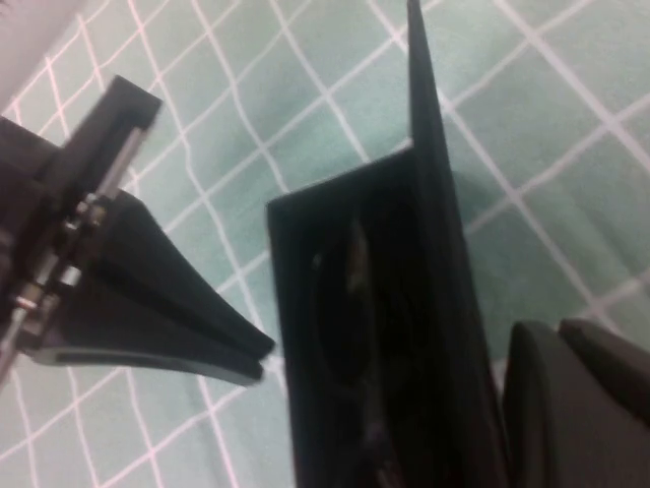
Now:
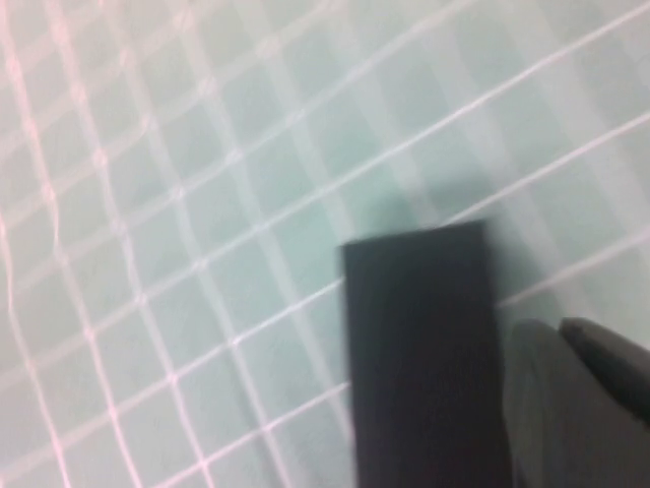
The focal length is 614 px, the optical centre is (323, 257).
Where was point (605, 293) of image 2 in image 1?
[557, 214]
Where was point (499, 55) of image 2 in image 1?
out of view
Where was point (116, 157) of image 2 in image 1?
hidden
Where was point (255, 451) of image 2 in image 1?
[198, 443]
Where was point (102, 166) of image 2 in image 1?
hidden
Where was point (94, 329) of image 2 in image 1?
hidden
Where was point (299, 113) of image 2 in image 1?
[235, 81]
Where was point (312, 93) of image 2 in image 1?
[247, 59]
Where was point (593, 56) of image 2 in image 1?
out of view
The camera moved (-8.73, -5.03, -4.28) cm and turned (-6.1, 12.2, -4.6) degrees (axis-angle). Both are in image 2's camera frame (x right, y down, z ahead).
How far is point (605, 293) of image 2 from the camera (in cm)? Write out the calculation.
Match in image 1: (557, 214)
Lens distortion: small
With the camera's turn undone = (557, 214) rotated by (6.1, -12.2, 4.6) degrees = (423, 165)
Disparity in x = 423 − 605 = -182 px
Pixels from centre = 423 − 323 = 100 px
Depth = (focal length × move right − pixels from centre × move ahead) / disparity = (614 × (-8.73) − 100 × (-4.28)) / (-182) = (-5360.22 − (-428)) / (-182) = -4932.22 / (-182) = 27.1 cm
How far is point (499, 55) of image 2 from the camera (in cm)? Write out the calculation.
Match in image 1: out of view, so can't triangulate
Depth by eye ≈ 30.2 cm
